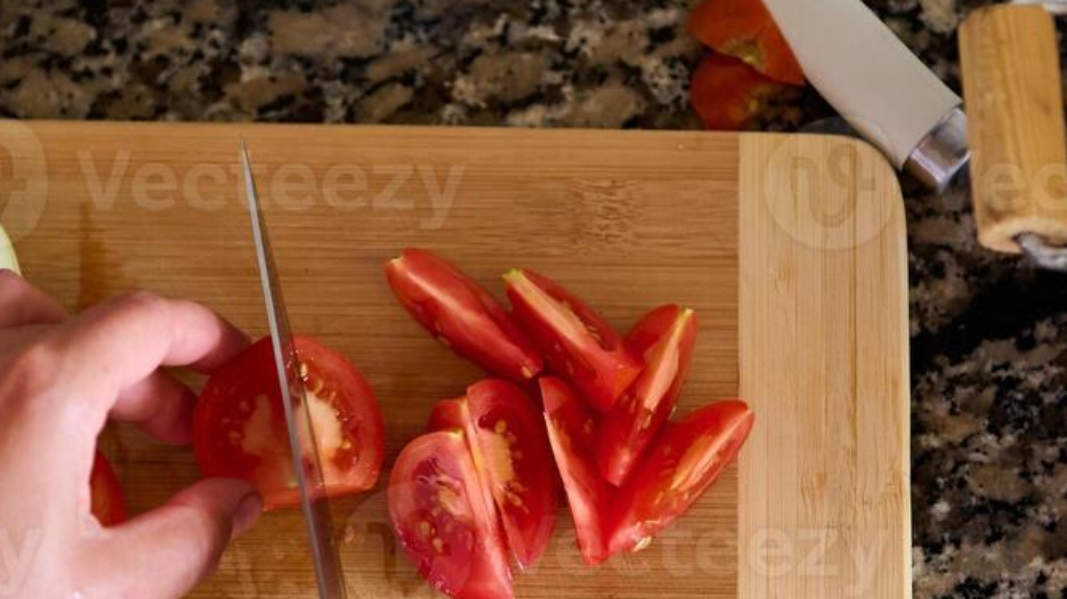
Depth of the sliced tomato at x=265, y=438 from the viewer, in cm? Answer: From where the picture was taken, the sliced tomato at x=265, y=438 is about 63.7 centimeters away.
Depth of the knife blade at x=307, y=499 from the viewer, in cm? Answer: From where the picture was taken, the knife blade at x=307, y=499 is about 59.3 centimeters away.
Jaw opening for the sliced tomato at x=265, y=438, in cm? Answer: The sliced tomato at x=265, y=438 is approximately 4.7 centimeters in width.
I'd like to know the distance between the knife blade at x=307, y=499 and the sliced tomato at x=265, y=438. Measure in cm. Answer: Measured point to point, the knife blade at x=307, y=499 and the sliced tomato at x=265, y=438 are 4.8 centimeters apart.
